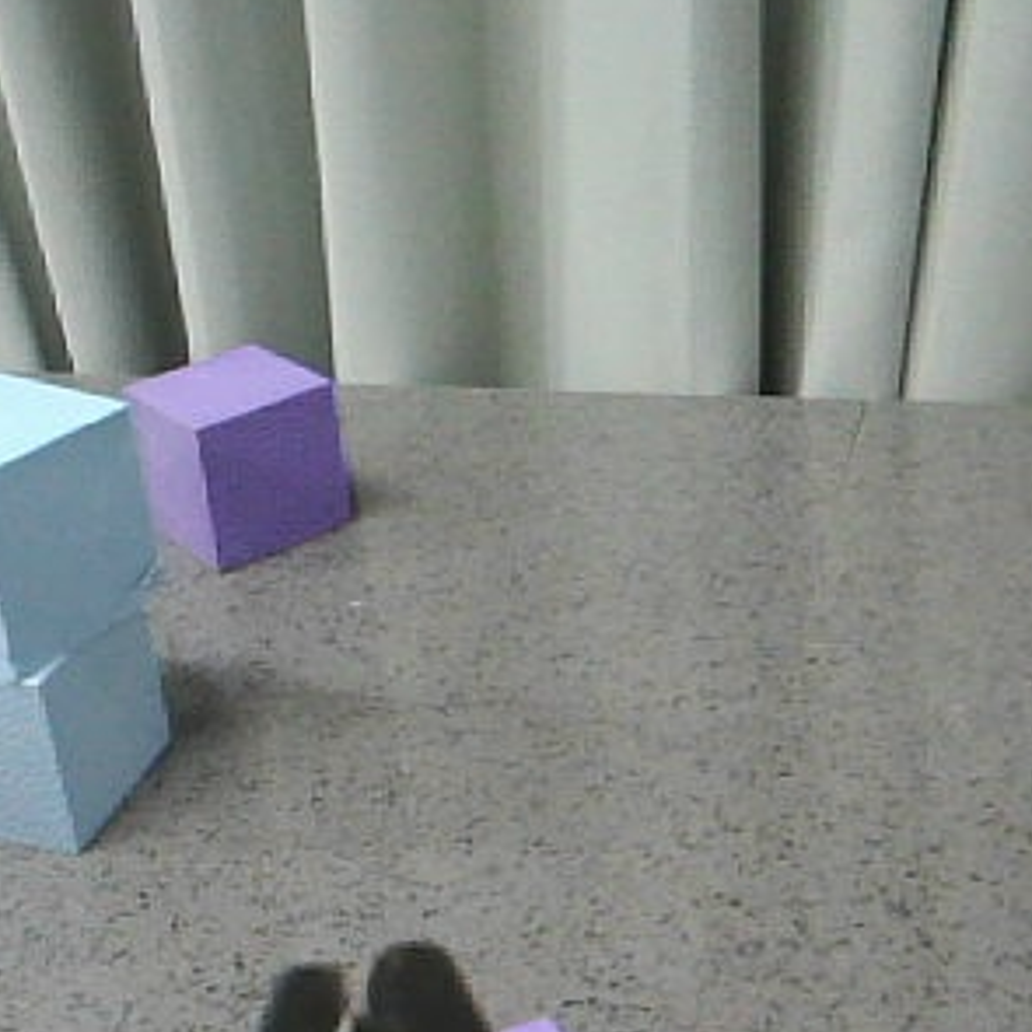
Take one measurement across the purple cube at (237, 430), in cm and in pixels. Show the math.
Real span ≈ 7.9 cm
Endpoints: (219, 356), (269, 553)
Span in the image = √((269 - 219)² + (553 - 356)²) = 203 px
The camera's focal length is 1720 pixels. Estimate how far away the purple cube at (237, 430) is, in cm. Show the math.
Distance from the camera = focal length × real span / span in the image = 1720 × 7.9 / 203 = 66.9 cm
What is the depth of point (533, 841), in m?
0.484
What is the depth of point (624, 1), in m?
0.679
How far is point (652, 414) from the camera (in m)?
0.728
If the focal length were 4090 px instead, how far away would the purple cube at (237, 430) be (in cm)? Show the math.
Distance from the camera = focal length × real span / span in the image = 4090 × 7.9 / 203 = 159.2 cm
